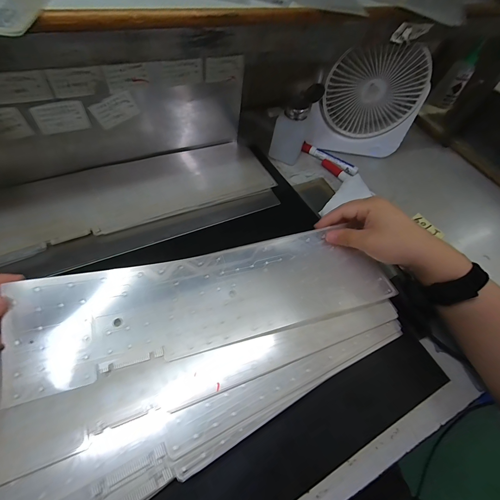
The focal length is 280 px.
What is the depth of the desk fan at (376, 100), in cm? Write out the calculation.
Edges: (314, 104), (424, 103)
True size ≈ 18.9 cm
Apparent size = √((424 − 314)² + (104 − 103)²) = 110 px
Depth = focal length × true size / apparent size = 280 × 18.9 / 110 = 48.1 cm
